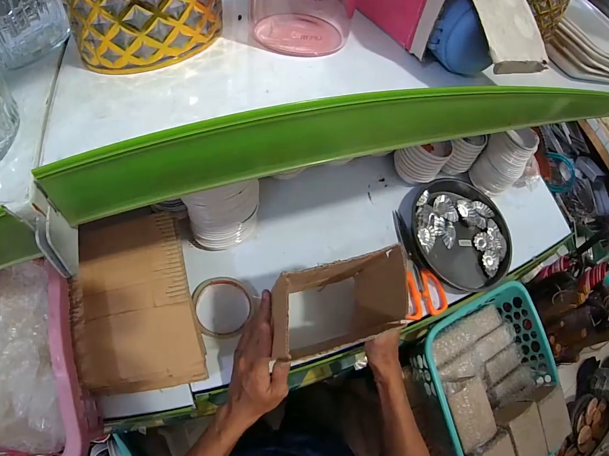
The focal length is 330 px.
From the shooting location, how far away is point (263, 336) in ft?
1.069

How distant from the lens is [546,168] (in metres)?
1.055

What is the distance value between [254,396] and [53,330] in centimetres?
23.9

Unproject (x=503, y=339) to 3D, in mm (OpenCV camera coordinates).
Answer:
(469, 257, 646)

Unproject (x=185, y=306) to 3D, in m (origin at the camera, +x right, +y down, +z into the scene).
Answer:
(-0.137, 0.093, 0.362)

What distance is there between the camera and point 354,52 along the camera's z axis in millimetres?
187

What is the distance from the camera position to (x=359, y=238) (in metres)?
0.535

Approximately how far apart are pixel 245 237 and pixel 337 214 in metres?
0.157

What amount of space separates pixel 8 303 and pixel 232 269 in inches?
13.36

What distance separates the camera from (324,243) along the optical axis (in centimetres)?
52.5

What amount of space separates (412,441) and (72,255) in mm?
463

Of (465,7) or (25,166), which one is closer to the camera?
(25,166)

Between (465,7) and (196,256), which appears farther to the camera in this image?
(196,256)

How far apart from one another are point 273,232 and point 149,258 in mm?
203

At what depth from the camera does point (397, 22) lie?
192mm

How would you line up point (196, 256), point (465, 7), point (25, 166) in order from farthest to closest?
point (196, 256) > point (465, 7) > point (25, 166)

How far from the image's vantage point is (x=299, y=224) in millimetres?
538

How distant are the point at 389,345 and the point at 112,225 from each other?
0.407 metres

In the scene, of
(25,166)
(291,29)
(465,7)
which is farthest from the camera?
(291,29)

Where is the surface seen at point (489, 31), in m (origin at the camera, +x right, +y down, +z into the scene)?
(0.106, -0.106, 0.139)

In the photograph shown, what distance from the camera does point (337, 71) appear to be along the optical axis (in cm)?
17.5

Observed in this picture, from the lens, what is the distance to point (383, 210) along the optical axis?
56.6 cm
